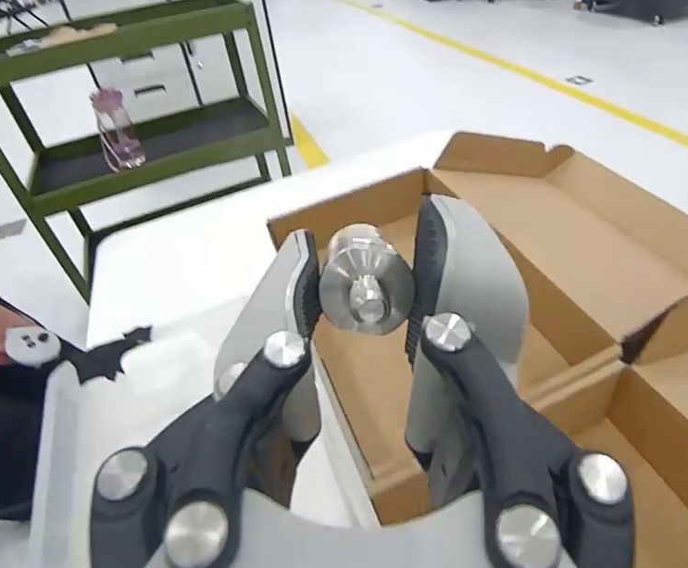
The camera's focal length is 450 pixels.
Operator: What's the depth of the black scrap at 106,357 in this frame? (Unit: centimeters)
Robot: 37.8 centimeters
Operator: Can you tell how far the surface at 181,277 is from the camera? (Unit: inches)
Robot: 22.9 inches
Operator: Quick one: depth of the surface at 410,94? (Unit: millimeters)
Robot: 2301 millimeters
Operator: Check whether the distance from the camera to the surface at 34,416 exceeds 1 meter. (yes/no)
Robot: no
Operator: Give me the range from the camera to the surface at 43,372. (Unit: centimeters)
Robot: 70.0 centimeters
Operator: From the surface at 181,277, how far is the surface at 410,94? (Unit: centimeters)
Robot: 207.4 centimeters
